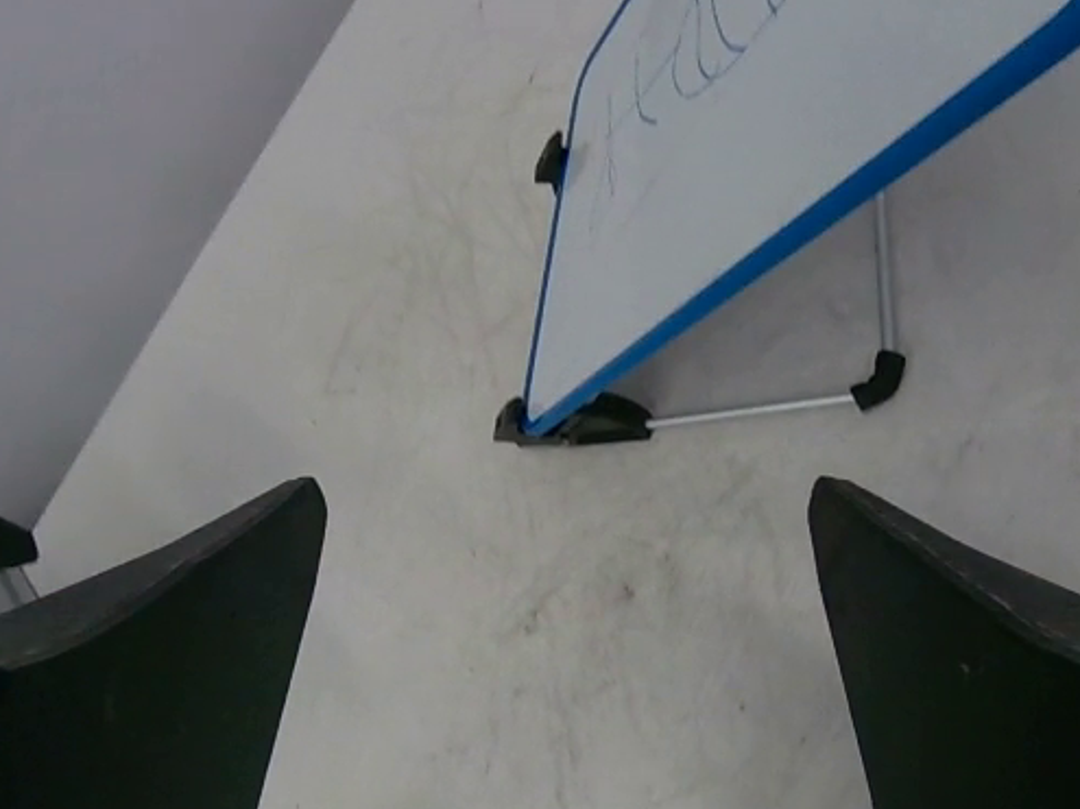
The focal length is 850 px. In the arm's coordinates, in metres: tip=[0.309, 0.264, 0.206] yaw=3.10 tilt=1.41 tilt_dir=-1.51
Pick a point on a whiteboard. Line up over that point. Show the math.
Whiteboard: pixel (819, 22)
Going straight down, the gripper lands at: (878, 680)
Gap right in the picture: about 0.051 m (measured in the arm's xy plane; from this camera angle, the point appears left of the landing spot)
Gap up in the picture: about 0.134 m
Picture right, in the arm's axes = (cos(yaw), sin(yaw)) = (cos(3.10), sin(3.10)) = (-0.999, 0.042)
Picture up, in the arm's axes = (-sin(yaw), cos(yaw)) = (-0.042, -0.999)
Move = gap right * picture right + gap up * picture up = 0.051 * (-0.999, 0.042) + 0.134 * (-0.042, -0.999) = (-0.057, -0.132) m
Goal = tip + move = (0.309, 0.264) + (-0.057, -0.132) = (0.252, 0.132) m
Length of the move = sqrt((-0.057)^2 + (-0.132)^2) = 0.144 m
Already lined up (within 0.02 m)? 0.144 >= 0.02, so no
